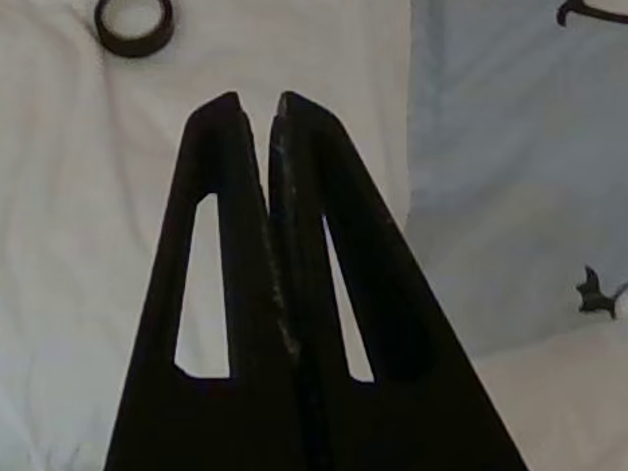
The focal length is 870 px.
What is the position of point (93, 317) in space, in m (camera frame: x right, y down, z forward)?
(-0.127, 0.047, 0.492)

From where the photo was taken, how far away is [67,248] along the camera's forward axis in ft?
1.655

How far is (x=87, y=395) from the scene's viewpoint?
0.482 meters

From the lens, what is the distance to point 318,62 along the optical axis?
1.915ft

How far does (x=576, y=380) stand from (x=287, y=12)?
1.043 feet

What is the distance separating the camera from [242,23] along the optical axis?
0.598m

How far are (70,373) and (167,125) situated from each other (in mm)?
166

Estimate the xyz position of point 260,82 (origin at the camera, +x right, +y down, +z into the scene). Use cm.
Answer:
(-3.7, -10.1, 57.3)

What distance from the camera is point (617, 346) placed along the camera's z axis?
1.385 feet

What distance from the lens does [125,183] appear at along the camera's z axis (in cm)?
52.6

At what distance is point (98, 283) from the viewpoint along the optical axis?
49.9 centimetres

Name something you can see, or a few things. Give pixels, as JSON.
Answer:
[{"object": "ring", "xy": [133, 18]}]

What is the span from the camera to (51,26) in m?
0.575
